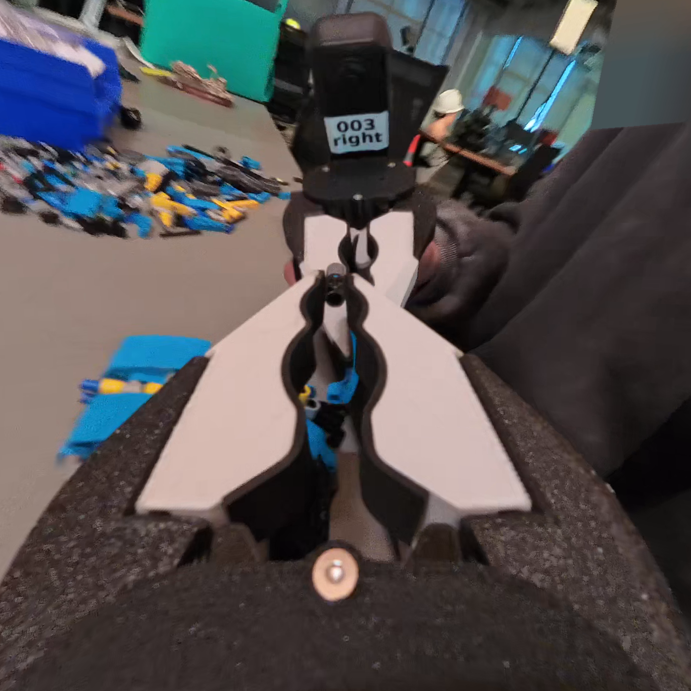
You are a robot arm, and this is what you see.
Input: What's nearer the camera in this picture, the spot at pixel (219, 472) or the spot at pixel (25, 150)? Use a full sentence.
Output: Out of the spot at pixel (219, 472) and the spot at pixel (25, 150), closest to the camera is the spot at pixel (219, 472).
Input: How much distance separates the camera from the spot at pixel (137, 103)? Use a full sentence.
Output: The image puts the spot at pixel (137, 103) at a depth of 74.2 cm.
Input: I'm checking: the dark grey sweatshirt at (664, 276) further than 50 cm from the camera?
Output: No.
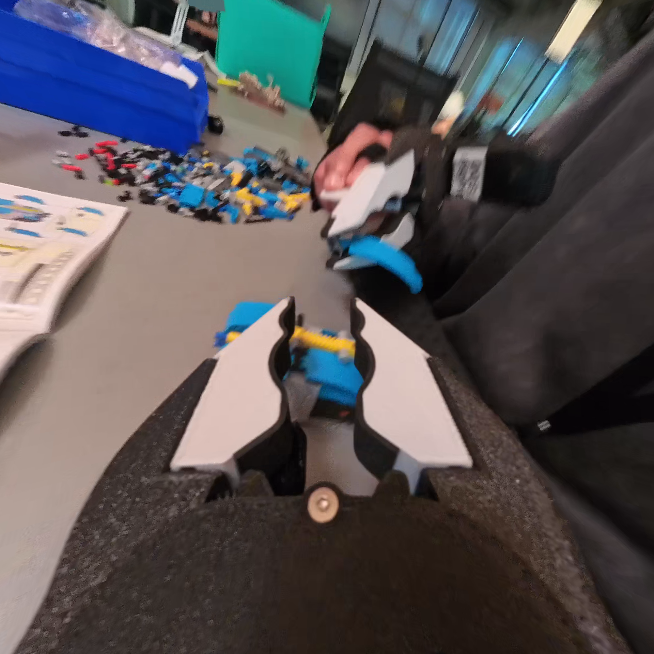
Input: What's nearer the camera in this picture, the grey table at (159, 300) or the green board at (269, 49)? Use a full sentence.
Output: Out of the grey table at (159, 300) and the green board at (269, 49), closest to the camera is the grey table.
Input: How much distance separates the camera from the spot at pixel (485, 382)? Use a full sentence.
Output: The image puts the spot at pixel (485, 382) at a depth of 28.1 cm.
Input: I'm checking: the blue bin at (99, 81) further than 90 cm from the camera?
Output: No.
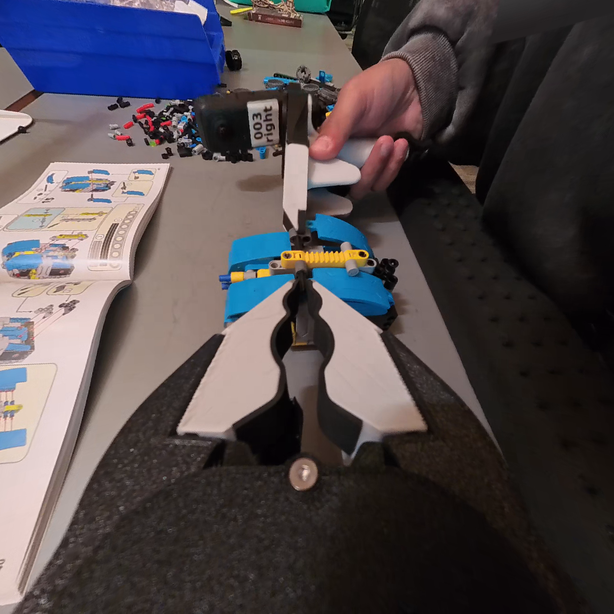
Input: How much distance separates the camera from the dark padded seat at (531, 299)? Use a full sentence.
Output: The image puts the dark padded seat at (531, 299) at a depth of 21.6 cm.
Input: I'm checking: the yellow toothed rack at (325, 257) further than 22 cm from the camera?
Output: No.
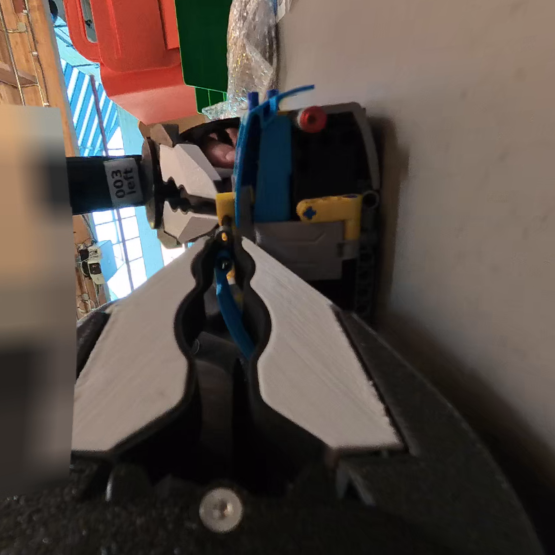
Input: How much distance separates the camera from the spot at pixel (389, 297)? Use a full sentence.
Output: The image puts the spot at pixel (389, 297) at a depth of 15.0 cm.
Input: I'm checking: the spot at pixel (469, 66) further than 20 cm from the camera?
Output: No.
